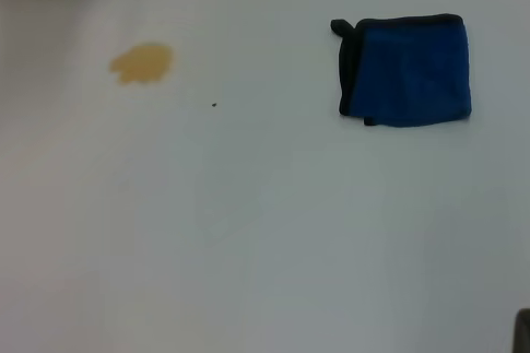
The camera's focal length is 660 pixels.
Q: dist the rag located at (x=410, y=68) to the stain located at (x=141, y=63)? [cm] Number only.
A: 24.7
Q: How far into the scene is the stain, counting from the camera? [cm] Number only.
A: 61.6
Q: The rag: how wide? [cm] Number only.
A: 11.4
